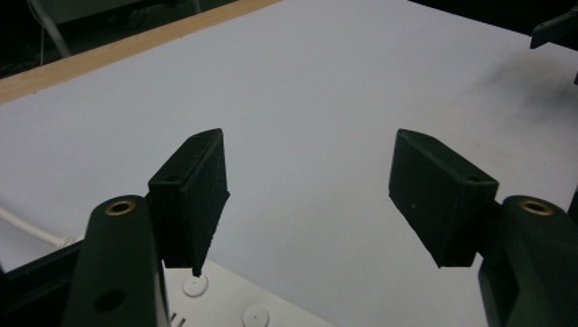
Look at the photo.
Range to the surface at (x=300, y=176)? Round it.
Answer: Around 28 cm
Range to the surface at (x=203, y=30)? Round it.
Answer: Around 48 cm
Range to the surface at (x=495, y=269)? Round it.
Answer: Around 7 cm
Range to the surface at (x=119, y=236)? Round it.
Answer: Around 6 cm
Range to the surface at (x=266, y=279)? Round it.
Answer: Around 21 cm
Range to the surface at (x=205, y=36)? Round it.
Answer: Around 47 cm
